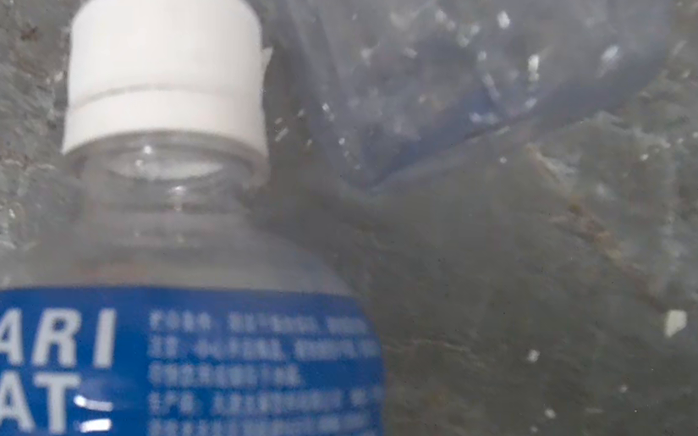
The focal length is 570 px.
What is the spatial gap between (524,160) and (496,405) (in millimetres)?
51

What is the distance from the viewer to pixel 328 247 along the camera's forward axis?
0.13 meters

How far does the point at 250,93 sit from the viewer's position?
0.08 meters

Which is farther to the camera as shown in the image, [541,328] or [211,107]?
[541,328]

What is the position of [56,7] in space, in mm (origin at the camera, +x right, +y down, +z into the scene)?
(-62, -44, 116)

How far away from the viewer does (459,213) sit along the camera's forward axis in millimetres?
140

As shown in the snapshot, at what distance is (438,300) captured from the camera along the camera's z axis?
135 mm

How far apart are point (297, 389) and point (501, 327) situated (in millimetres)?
87

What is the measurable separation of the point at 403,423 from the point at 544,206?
5.5 cm

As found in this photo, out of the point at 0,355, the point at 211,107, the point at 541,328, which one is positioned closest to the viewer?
the point at 0,355

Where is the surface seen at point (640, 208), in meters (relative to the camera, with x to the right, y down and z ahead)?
(0.059, 0.000, 0.155)

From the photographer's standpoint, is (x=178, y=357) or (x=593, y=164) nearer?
(x=178, y=357)

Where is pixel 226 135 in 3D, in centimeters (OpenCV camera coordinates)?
(-1.7, -1.0, 7.8)

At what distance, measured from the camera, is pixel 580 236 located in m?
0.15

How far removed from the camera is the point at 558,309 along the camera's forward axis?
0.474 ft

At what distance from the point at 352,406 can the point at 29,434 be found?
0.119ft

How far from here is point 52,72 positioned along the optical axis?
11.3cm

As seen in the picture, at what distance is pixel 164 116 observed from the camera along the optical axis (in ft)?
0.24

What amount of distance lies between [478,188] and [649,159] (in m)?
0.04

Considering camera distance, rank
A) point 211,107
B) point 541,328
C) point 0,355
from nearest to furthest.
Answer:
1. point 0,355
2. point 211,107
3. point 541,328

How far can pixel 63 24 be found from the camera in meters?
0.12

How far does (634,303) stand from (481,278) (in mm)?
34
